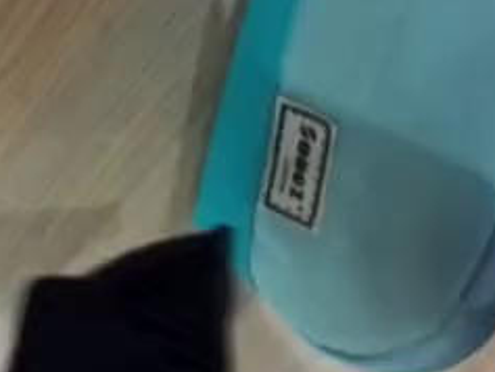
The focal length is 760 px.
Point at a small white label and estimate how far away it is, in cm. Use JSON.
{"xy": [301, 128], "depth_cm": 21.4}
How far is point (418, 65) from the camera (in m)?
0.197
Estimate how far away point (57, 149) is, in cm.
22.4
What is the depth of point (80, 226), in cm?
23.9
